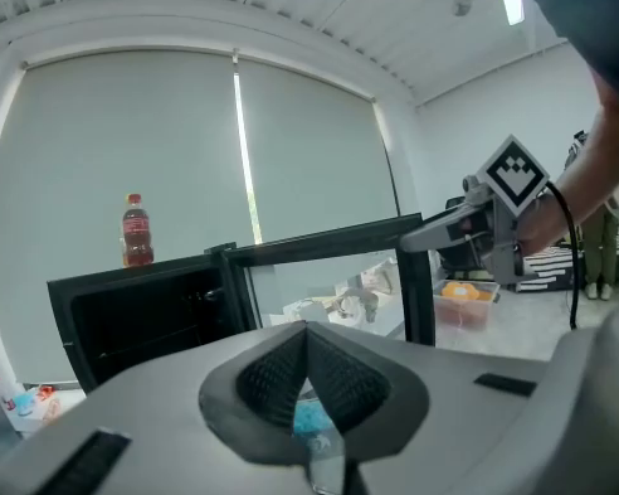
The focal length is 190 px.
**Range to point x=184, y=146, in metres?**
0.89 m

**Estimate depth: point x=340, y=197. I need it in metres.**
1.56 m

**Tell me which of point x=395, y=168 and point x=302, y=159 is more distant from the lens.**
Point x=395, y=168

**what is distance of point x=322, y=117 to the camera
I need it in metres.**
1.50 m

**Less than 0.3 m from the camera: is that where point x=453, y=241 is?**
Yes

**what's the real distance point x=289, y=77 to point x=184, y=146
I need it in metres.**
1.18 m

**distance camera point x=289, y=77
I need it in metres.**
1.31 m

